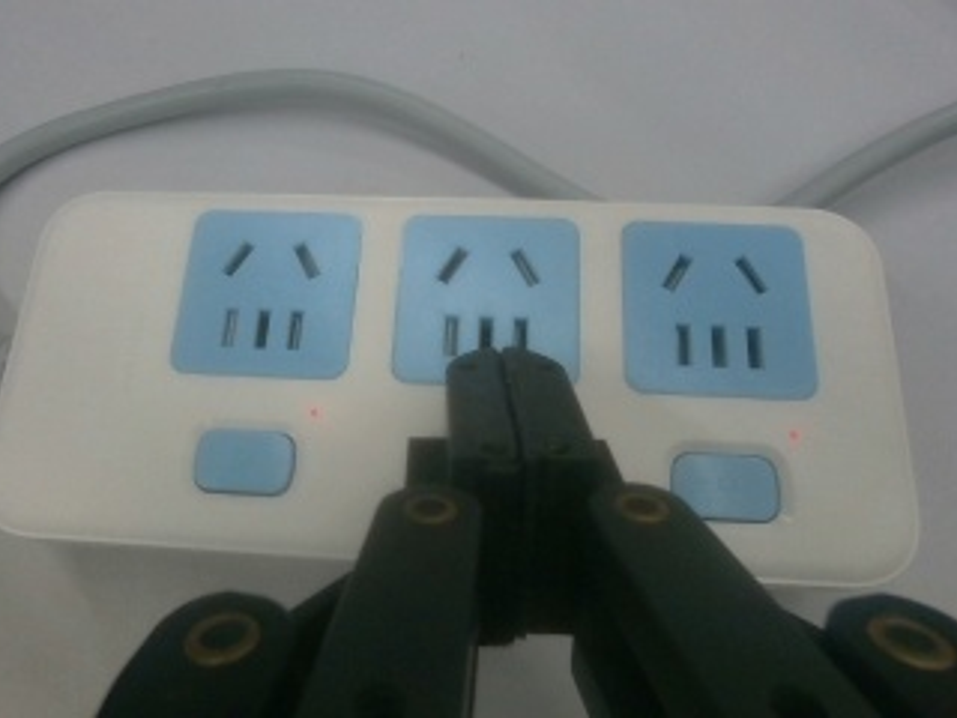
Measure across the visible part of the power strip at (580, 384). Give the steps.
True size ≈ 16.4 cm
Endpoints: (13, 353), (900, 402)
Size in pixels = sqrt((900 - 13)^2 + (402 - 353)^2) = 888 px
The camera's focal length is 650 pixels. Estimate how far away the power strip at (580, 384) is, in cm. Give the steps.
Distance from the camera = focal length * true size / size in pixels = 650 * 16.4 / 888 = 12.0 cm
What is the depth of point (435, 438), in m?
0.105
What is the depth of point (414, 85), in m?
0.173
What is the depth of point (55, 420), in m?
0.121
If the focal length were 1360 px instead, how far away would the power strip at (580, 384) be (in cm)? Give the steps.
Distance from the camera = focal length * true size / size in pixels = 1360 * 16.4 / 888 = 25.1 cm
